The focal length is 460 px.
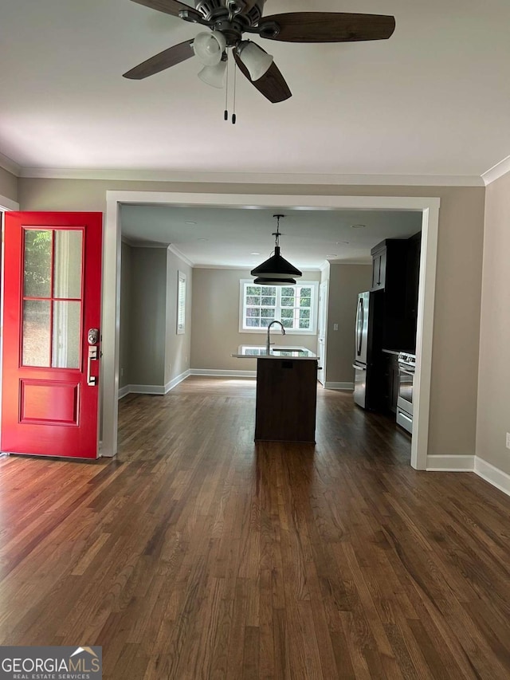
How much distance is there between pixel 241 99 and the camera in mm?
2637

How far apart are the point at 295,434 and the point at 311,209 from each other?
2318mm

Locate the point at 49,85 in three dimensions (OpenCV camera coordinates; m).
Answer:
(-1.14, -1.41, 2.58)

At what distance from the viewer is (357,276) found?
9.08 m

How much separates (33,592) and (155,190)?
317cm

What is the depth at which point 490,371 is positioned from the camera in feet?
12.5

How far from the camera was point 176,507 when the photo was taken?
306 centimetres

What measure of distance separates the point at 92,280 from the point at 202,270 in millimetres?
6622

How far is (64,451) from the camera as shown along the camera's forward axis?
398cm

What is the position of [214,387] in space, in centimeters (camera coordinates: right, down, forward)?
(-76, 89, 879)

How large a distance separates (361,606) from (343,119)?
2678mm

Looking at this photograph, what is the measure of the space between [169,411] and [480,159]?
181 inches

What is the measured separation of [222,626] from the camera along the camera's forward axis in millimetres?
1874

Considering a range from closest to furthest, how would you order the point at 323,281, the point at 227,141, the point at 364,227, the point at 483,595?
the point at 483,595 → the point at 227,141 → the point at 364,227 → the point at 323,281

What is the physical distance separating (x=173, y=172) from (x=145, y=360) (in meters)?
4.17

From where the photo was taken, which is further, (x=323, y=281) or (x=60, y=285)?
(x=323, y=281)

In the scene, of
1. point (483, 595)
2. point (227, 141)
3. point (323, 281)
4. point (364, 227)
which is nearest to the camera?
point (483, 595)

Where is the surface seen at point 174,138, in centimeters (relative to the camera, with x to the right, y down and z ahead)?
(-57, -143, 329)

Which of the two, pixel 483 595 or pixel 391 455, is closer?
pixel 483 595

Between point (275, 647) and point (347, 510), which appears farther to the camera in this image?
point (347, 510)

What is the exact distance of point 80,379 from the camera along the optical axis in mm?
3938

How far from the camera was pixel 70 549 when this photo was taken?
8.04ft

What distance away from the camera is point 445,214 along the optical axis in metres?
3.99
